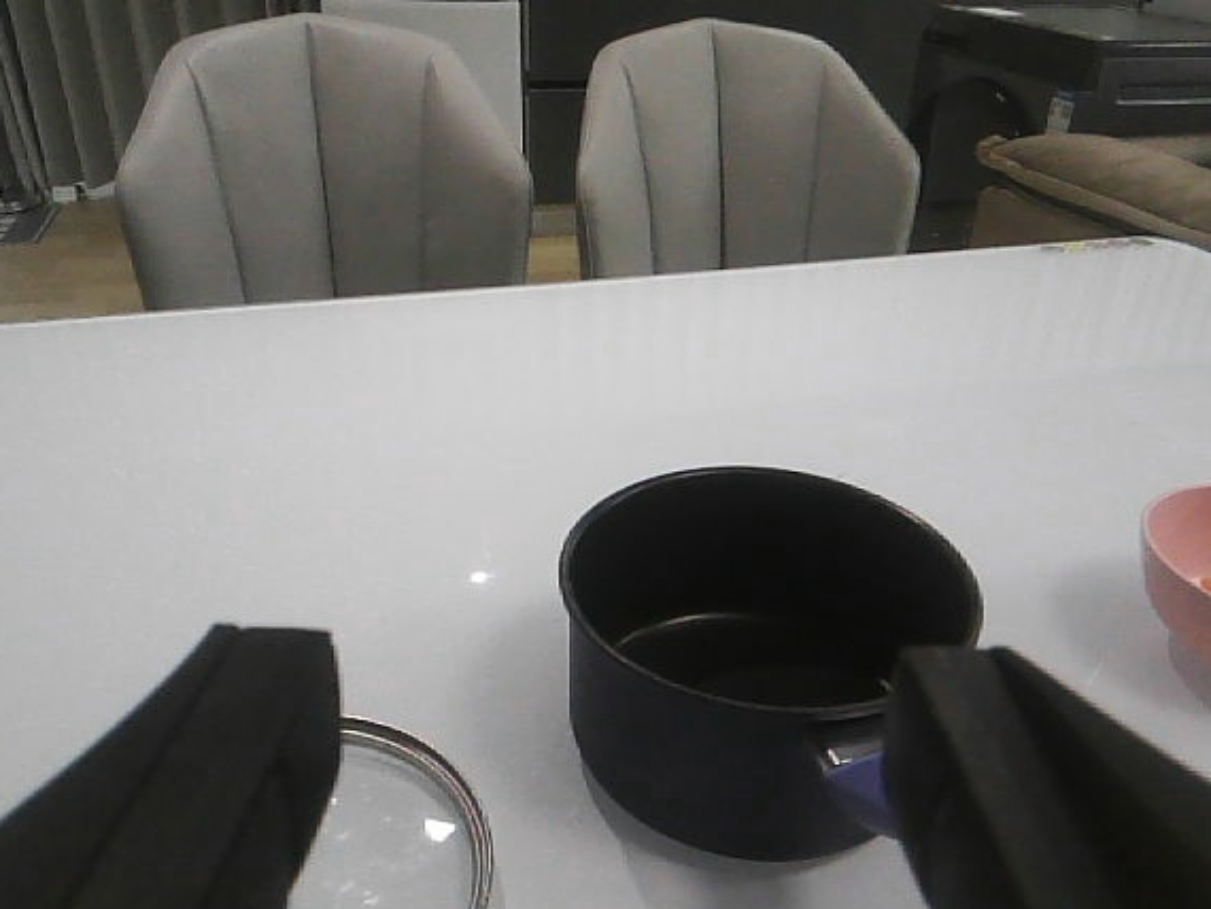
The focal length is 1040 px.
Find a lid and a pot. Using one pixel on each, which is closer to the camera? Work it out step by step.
Lid: pixel (387, 903), depth: about 38.9 cm
Pot: pixel (746, 604), depth: about 51.9 cm
Compare the depths: 38.9 < 51.9
Closer to the camera: lid
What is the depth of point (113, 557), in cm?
57.1
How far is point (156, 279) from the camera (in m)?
1.203
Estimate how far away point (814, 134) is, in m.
1.415
